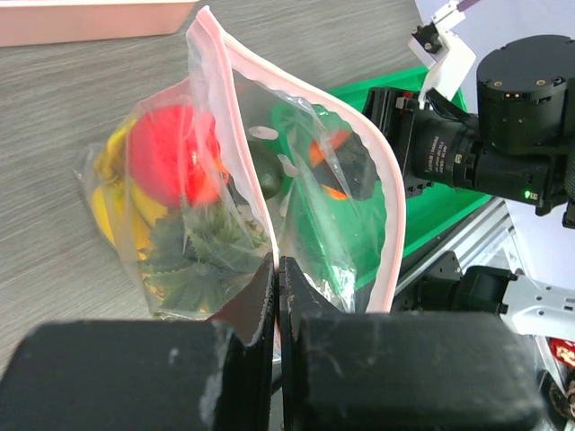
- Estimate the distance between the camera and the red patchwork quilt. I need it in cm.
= Not visible
- Say the depth of the surface at column 266, row 22. I need it in cm.
= 47.6
- Which is the far one, the surface at column 58, row 84 or the surface at column 540, row 24?
= surface at column 540, row 24
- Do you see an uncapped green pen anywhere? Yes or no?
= No
- Point to the red round fruit.
= column 172, row 153
